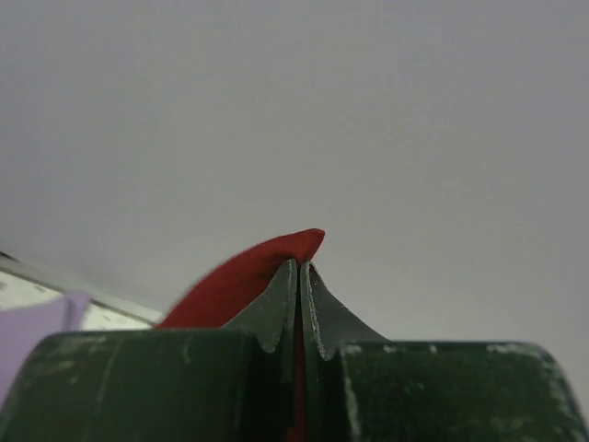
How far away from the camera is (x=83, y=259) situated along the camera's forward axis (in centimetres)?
61.4

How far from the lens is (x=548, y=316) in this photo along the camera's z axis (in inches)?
14.44

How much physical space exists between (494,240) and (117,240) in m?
0.50

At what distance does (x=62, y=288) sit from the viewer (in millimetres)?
652

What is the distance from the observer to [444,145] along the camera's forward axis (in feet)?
0.93

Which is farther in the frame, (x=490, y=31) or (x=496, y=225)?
(x=496, y=225)

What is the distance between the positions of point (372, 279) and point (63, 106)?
0.39 meters

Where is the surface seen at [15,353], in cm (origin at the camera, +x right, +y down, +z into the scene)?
(-42.8, 18.9, 53.4)

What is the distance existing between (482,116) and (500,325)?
9.84 inches

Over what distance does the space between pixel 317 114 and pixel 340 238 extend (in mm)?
140

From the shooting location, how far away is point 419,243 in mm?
358

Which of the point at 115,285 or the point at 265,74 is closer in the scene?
the point at 265,74

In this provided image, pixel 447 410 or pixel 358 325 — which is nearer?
pixel 447 410

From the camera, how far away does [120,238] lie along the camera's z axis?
20.91 inches

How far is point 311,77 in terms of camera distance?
283mm

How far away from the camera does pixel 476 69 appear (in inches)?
9.54

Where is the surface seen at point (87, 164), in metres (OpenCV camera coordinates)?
(-0.264, -0.077, 0.442)

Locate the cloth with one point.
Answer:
[248, 276]
